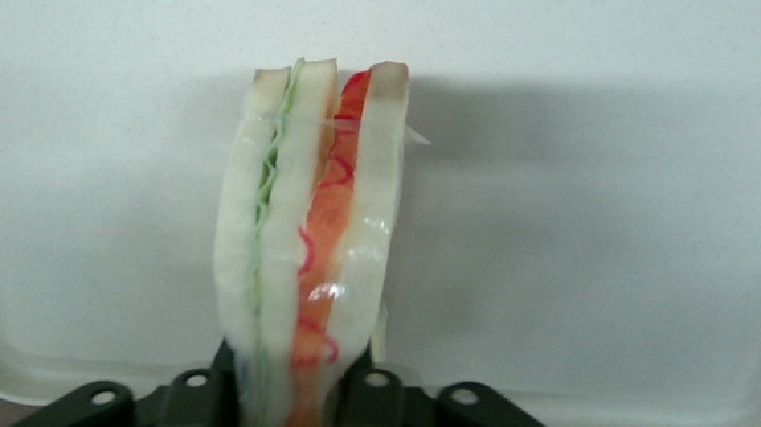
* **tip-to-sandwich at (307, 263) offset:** 0.2 in right, then 1.5 in up, then 1.4 in back
